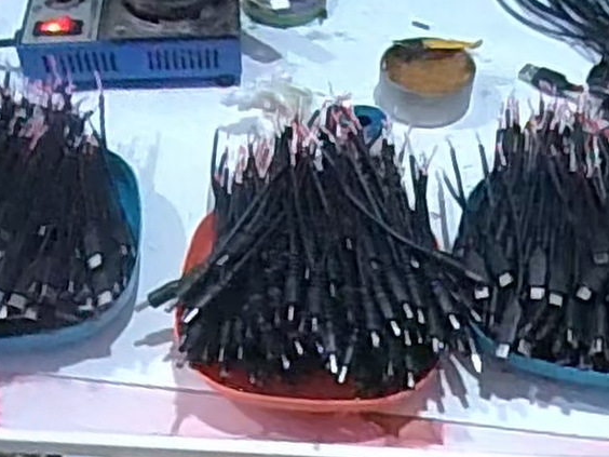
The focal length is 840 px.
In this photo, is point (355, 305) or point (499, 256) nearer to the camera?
point (355, 305)

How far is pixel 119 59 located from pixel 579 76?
0.319m

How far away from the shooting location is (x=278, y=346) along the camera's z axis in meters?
0.387

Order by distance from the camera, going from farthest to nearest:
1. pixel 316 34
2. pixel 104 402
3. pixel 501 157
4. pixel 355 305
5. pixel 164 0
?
pixel 316 34
pixel 164 0
pixel 501 157
pixel 104 402
pixel 355 305

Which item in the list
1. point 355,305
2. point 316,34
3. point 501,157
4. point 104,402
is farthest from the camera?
point 316,34

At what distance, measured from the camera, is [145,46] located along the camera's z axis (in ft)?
1.862

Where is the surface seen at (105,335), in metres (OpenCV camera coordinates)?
(-0.106, 0.057, 0.449)

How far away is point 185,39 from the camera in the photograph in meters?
0.570

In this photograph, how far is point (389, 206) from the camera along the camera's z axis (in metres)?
0.450

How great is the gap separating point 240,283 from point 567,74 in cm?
31.6

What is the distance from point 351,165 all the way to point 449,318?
0.356 ft

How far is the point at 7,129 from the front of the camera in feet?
1.556

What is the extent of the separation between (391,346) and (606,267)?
0.370 feet

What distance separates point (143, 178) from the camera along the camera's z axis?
0.535 m

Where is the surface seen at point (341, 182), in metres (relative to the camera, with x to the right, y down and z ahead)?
(0.020, -0.025, 0.446)

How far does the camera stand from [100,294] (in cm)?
42.2

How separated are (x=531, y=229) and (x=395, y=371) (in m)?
0.114

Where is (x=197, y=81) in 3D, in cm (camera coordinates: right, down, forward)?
(-7.5, -10.3, 59.0)

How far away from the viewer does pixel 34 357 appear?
44.2 cm

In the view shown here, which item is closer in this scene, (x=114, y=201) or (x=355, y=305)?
(x=355, y=305)

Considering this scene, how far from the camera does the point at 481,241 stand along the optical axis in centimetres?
44.0

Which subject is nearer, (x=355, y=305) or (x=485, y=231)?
(x=355, y=305)

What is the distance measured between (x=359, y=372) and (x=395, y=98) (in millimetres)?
231
